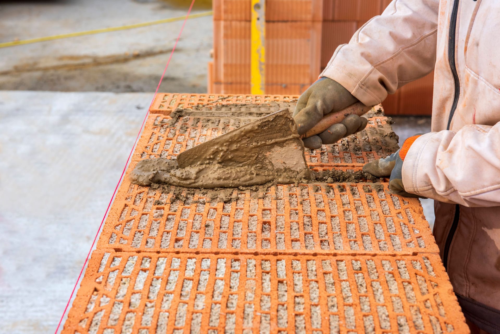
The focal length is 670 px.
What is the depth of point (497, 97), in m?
0.73
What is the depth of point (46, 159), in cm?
161.2
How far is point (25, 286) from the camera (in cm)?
119.6
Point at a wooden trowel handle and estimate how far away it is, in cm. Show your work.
Pixel: (336, 118)
Edges: (300, 136), (370, 106)
Apparent span = sqrt((370 - 300)^2 + (136 - 106)^2) = 76 px
Physical span: about 10.2 cm
Depth = focal length * physical span / apparent span = 670 * 10.2 / 76 = 89.9 cm
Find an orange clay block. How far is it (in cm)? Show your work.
Pixel: (279, 52)
Edges: (213, 52), (320, 52)
Apparent span = 320 - 213 = 107 px
Physical span: about 24.7 cm
Depth = focal length * physical span / apparent span = 670 * 24.7 / 107 = 154.7 cm
